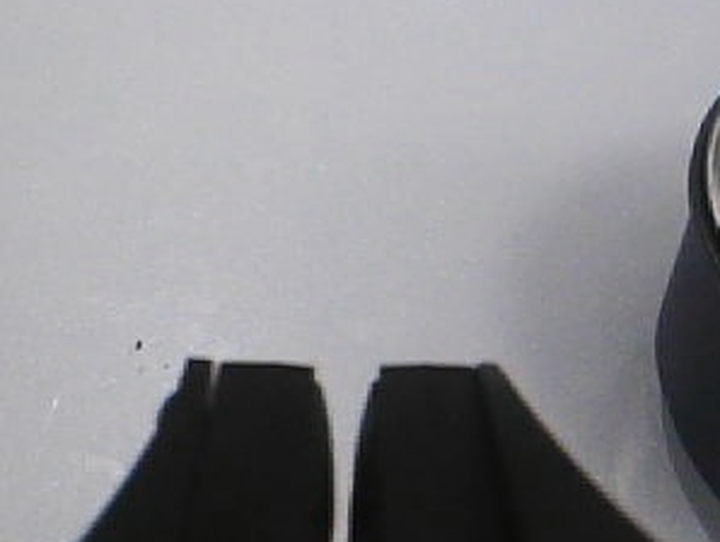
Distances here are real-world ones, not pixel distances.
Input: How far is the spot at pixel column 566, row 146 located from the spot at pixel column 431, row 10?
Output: approx 9.9 cm
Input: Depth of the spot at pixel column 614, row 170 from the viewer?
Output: 45.2 cm from the camera.
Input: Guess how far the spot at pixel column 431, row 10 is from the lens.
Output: That's 51.6 cm.
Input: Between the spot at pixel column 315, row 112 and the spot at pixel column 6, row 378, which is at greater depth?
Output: The spot at pixel column 315, row 112 is farther.
